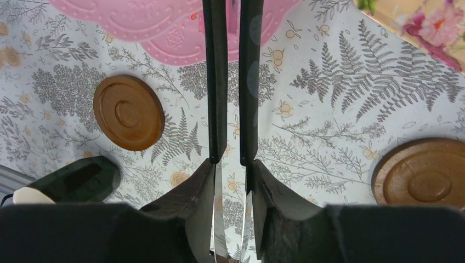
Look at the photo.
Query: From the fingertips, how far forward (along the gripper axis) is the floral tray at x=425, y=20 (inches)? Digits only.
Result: 5.1
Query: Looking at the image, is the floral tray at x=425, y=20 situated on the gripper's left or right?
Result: right
